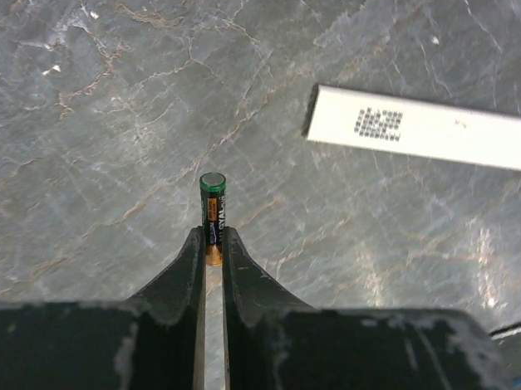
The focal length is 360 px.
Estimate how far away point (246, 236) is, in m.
0.22
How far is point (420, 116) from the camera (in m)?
0.19
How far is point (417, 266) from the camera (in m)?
0.24
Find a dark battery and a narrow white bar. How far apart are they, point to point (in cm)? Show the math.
Dark battery: at (212, 182), depth ≈ 12.2 cm
Narrow white bar: at (412, 128), depth ≈ 19.2 cm
Offset across the image ≈ 11.0 cm
Depth offset = 19.2 − 12.2 = 7.0 cm
Total distance = √(offset across the image² + depth offset²) = √(11.0² + 7.0²) = 13.0 cm
